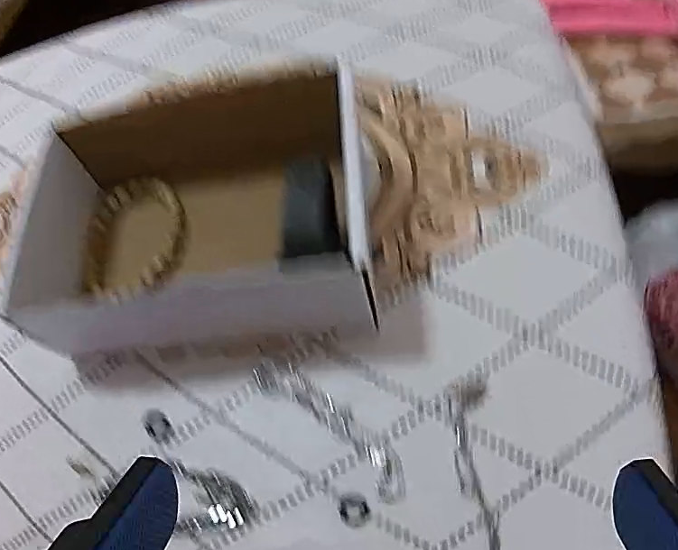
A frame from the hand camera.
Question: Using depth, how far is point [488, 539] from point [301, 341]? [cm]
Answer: 13.1

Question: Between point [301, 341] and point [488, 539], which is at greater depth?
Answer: point [301, 341]

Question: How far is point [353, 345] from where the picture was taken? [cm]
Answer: 27.1

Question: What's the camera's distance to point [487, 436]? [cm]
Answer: 24.1

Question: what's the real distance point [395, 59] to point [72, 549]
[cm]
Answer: 35.3

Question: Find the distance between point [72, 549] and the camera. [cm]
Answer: 7.5

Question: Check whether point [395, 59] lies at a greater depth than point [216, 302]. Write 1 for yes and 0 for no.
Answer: 1

